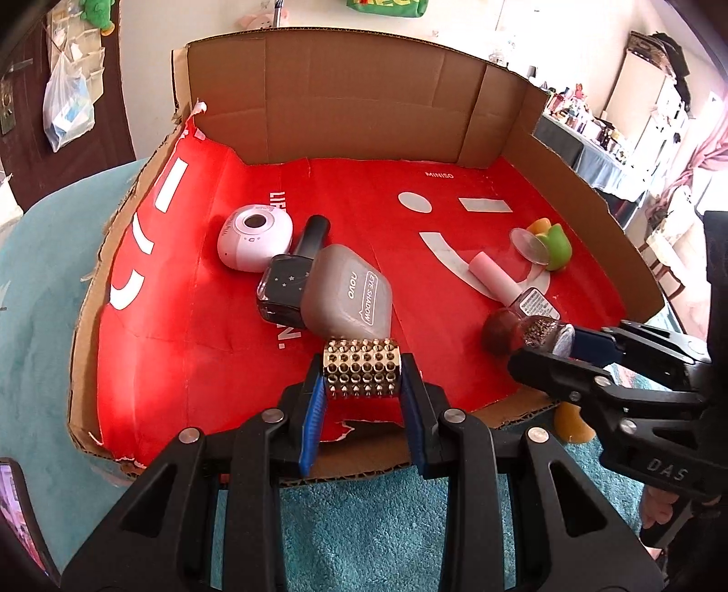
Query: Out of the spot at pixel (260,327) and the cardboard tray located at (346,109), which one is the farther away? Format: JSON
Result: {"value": "cardboard tray located at (346,109)"}
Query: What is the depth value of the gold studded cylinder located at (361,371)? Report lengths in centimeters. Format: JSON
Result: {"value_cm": 10.4}
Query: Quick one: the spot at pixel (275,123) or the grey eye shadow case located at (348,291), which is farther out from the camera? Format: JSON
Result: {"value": "spot at pixel (275,123)"}
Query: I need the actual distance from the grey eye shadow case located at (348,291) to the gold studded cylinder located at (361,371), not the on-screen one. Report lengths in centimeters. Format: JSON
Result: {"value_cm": 3.9}
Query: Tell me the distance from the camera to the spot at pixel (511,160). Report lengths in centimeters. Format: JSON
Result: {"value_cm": 28.7}
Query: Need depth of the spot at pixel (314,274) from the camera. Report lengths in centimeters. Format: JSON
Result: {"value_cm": 12.8}
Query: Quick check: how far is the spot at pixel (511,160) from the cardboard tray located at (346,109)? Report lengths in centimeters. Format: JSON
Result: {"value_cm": 21.1}
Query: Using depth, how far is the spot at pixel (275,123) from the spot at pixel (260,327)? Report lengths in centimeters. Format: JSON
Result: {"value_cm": 19.2}
